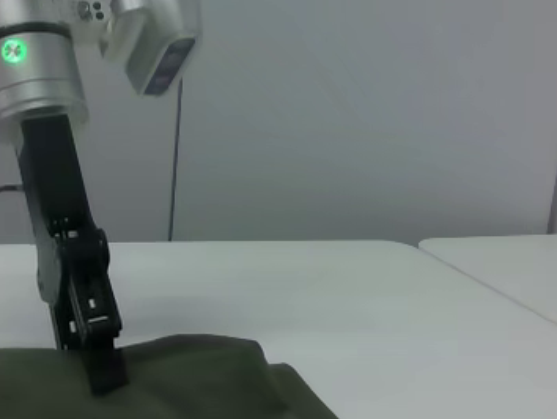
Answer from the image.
(1) Camera-to-point (x=444, y=233) range? (in inches)
Solution: Approx. 40.2 in
(2) Point (x=435, y=331) and point (x=191, y=192): which of them is farther from the lens?
Solution: Point (x=191, y=192)
(3) Estimate depth: point (x=18, y=337). (in inches)
Solution: Approx. 23.5 in
(4) how far away is point (x=331, y=375) from the camera in this shot
(in inches)
Solution: Approx. 23.3 in
(5) In this picture, how far from the camera is point (x=342, y=44)? (in inches)
Solution: Approx. 38.3 in
